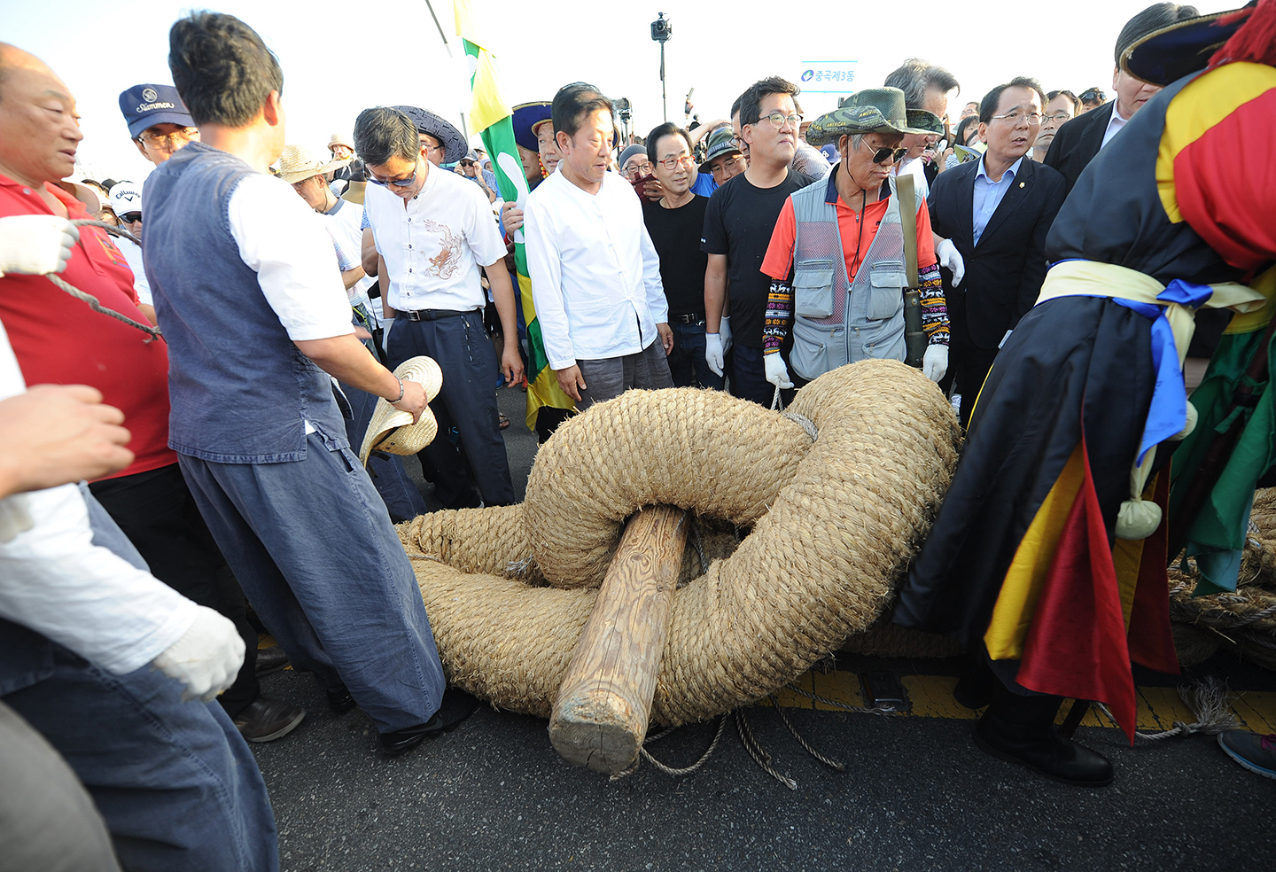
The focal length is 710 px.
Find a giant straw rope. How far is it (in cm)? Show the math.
Position in the image: (713, 475)
Endpoints: (431, 620), (954, 456)
Apparent size = sqrt((954 - 431)^2 + (620 - 456)^2) = 548 px
True size: about 148.6 cm
Distance from the camera = focal length * true size / apparent size = 710 * 148.6 / 548 = 192.5 cm
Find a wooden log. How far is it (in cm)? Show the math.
Position in the image: (622, 646)
Endpoints: (586, 764), (665, 506)
Apparent size = sqrt((665 - 586)^2 + (764 - 506)^2) = 270 px
True size: about 60.3 cm
Distance from the camera = focal length * true size / apparent size = 710 * 60.3 / 270 = 158.6 cm
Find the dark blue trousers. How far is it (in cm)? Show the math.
Position in the image: (327, 576)
Endpoints: (245, 463), (429, 719)
Apparent size = sqrt((429 - 245)^2 + (719 - 463)^2) = 315 px
True size: about 82.7 cm
Distance from the camera = focal length * true size / apparent size = 710 * 82.7 / 315 = 186.4 cm
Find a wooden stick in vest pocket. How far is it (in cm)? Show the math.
Position in the image: (910, 263)
Endpoints: (905, 176), (918, 368)
Apparent size = sqrt((918 - 905)^2 + (368 - 176)^2) = 192 px
True size: about 71.3 cm
Distance from the camera = focal length * true size / apparent size = 710 * 71.3 / 192 = 263.7 cm
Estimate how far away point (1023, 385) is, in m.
1.612
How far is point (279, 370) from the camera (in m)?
1.722
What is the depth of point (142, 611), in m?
1.118
